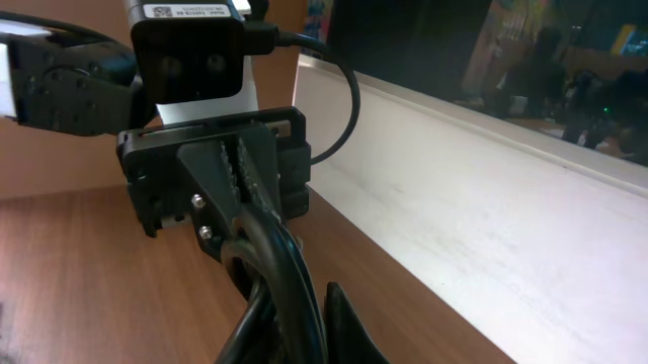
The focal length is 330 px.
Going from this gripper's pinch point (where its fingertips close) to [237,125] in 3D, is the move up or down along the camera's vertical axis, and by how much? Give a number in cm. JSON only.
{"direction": "up", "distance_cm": 6.4}

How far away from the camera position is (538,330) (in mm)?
565

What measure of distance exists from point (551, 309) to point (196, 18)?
0.663 metres

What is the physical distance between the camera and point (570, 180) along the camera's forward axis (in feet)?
1.648

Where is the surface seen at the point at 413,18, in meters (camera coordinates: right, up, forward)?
(0.236, 0.415, 0.839)

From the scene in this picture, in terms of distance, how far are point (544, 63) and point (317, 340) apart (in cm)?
72.4

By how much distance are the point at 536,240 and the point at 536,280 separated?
0.235 feet

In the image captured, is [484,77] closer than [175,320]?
No

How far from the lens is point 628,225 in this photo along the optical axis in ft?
1.486

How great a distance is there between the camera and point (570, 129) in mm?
571

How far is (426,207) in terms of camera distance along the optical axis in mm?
728

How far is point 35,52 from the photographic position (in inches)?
7.83

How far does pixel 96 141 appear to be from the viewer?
0.836 meters

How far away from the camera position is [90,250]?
2.218ft

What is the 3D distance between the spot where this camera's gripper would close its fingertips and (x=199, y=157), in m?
0.093

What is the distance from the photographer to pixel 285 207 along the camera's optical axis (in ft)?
0.687

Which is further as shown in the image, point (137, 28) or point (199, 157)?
point (199, 157)

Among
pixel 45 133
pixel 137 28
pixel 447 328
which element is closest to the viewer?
pixel 137 28

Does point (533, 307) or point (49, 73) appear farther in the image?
point (533, 307)

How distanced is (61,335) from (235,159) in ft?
1.834

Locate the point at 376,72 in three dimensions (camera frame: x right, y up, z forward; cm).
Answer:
(15.8, 31.2, 94.8)

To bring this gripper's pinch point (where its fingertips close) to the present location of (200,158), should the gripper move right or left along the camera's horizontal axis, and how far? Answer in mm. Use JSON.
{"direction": "left", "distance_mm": 56}

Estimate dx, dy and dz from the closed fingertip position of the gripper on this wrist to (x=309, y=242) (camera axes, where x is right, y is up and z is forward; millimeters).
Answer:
(-30, -122, 738)

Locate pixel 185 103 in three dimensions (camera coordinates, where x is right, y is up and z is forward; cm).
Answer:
(-7.2, 4.1, 17.5)

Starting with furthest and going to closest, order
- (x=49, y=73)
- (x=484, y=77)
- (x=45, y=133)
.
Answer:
(x=45, y=133), (x=484, y=77), (x=49, y=73)

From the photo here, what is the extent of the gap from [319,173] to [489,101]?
0.530 metres

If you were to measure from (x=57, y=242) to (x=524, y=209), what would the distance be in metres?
0.914
